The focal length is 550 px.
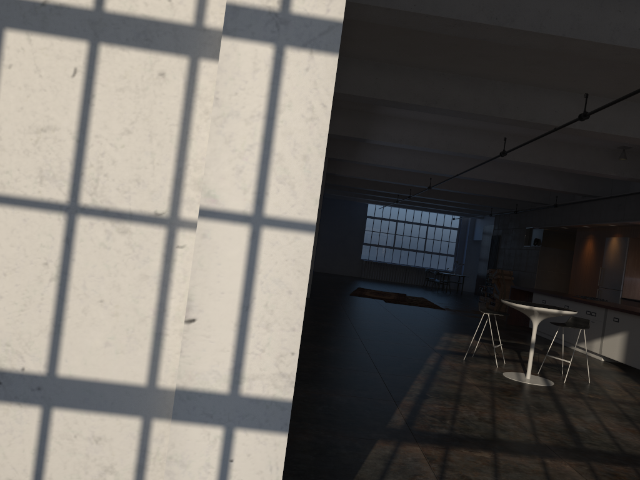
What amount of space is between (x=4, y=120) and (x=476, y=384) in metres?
5.48

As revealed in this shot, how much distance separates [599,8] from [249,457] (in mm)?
4925

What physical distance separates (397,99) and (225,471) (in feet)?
21.6

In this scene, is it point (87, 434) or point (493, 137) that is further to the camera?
point (493, 137)

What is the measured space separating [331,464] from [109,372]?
1861 mm

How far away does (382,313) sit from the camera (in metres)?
12.3

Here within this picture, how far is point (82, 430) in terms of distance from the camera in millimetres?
2014

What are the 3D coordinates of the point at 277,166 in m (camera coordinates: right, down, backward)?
(-0.23, -0.30, -1.91)

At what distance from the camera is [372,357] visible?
23.2 ft

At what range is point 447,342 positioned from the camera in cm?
922

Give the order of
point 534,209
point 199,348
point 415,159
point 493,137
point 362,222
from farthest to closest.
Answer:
point 362,222 → point 534,209 → point 415,159 → point 493,137 → point 199,348

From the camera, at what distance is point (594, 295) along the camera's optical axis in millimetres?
13942

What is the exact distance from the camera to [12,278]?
1988mm

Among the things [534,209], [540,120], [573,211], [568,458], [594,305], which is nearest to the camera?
[568,458]

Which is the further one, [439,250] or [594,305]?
[439,250]

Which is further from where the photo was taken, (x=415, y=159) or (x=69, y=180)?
(x=415, y=159)

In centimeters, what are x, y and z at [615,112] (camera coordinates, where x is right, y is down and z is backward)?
(390, -201, -794)

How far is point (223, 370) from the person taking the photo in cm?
191

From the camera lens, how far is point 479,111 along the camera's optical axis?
7.81 meters

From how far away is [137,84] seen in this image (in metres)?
2.00

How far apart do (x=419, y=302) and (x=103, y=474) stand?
47.9 ft

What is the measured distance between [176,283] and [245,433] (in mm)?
591

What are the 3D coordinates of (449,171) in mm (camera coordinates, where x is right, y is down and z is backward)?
(2620, -1990, -13672)
